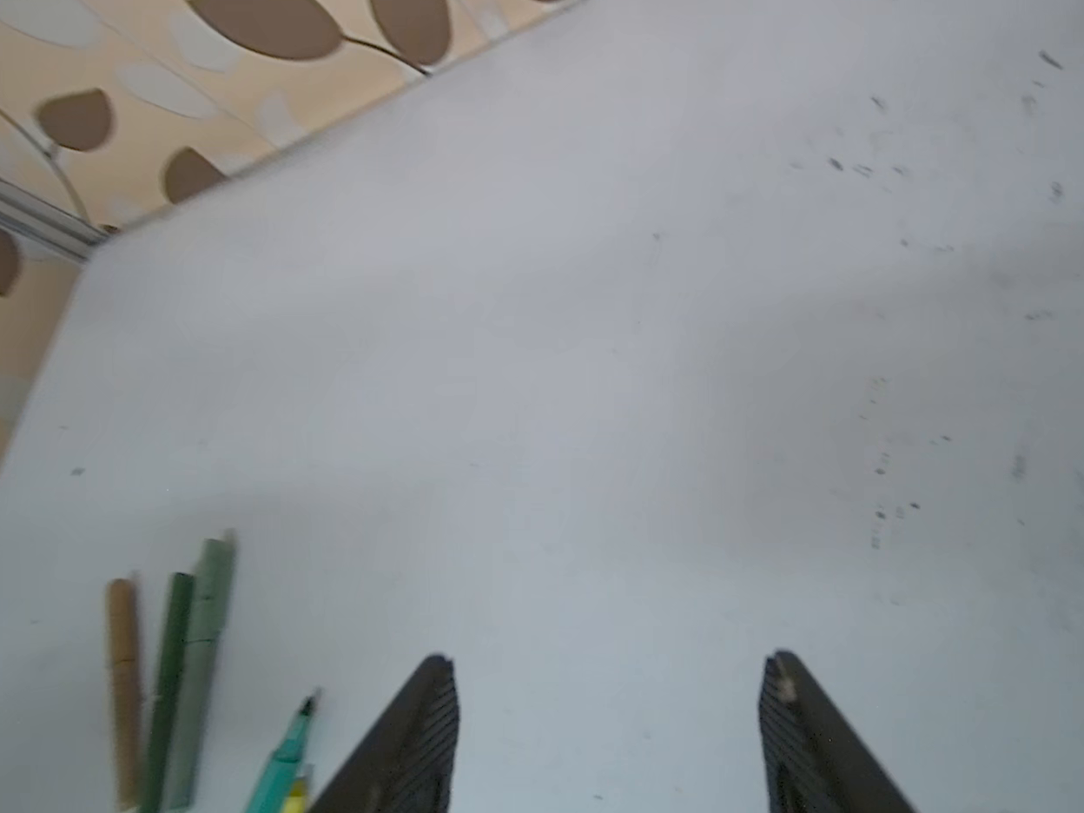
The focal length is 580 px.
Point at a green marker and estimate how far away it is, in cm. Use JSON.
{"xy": [213, 584], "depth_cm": 35.8}
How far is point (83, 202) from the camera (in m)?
0.67
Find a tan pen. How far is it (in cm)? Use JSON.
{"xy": [120, 591], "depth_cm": 39.6}
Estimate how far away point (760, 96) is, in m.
0.33
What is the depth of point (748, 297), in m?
0.29
